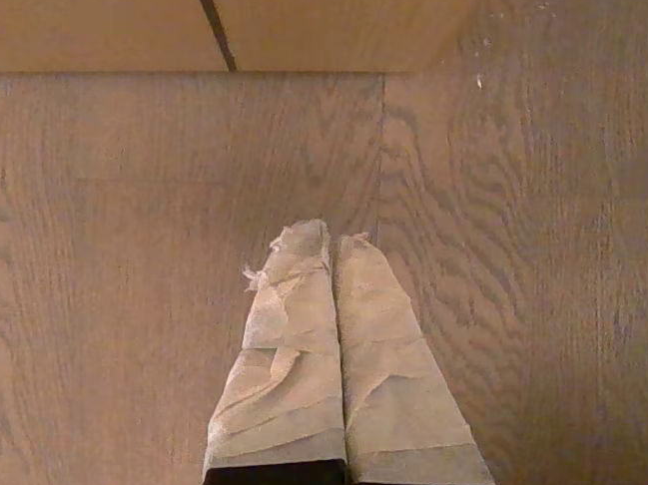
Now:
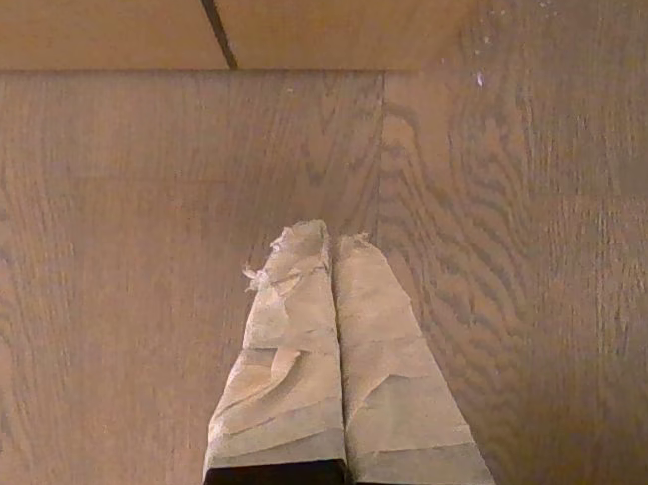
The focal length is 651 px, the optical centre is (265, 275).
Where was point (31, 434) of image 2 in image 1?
[31, 435]
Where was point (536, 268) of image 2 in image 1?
[535, 270]
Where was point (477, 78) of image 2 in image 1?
[476, 80]
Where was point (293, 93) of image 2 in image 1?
[292, 95]
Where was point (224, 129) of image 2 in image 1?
[224, 131]
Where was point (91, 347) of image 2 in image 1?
[91, 349]
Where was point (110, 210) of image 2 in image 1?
[110, 211]
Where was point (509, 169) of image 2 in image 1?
[508, 171]
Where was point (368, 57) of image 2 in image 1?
[368, 59]
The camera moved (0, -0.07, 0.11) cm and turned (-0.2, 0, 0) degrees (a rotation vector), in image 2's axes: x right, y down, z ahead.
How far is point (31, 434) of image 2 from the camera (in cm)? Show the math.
Match in image 1: (31, 435)
Lens distortion: small
With the camera's turn undone = (31, 435) rotated by (0.2, 0, 0) degrees = (31, 433)
Disparity in y = 433 - 434 = -1 px, too small to triangulate
Estimated depth ≈ 58.8 cm
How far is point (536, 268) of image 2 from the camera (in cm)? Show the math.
Match in image 1: (535, 270)
Lens distortion: small
With the camera's turn undone = (535, 270) rotated by (0.2, 0, 0) degrees = (535, 268)
Disparity in x = 535 - 536 = -1 px, too small to triangulate
Estimated depth ≈ 56.1 cm
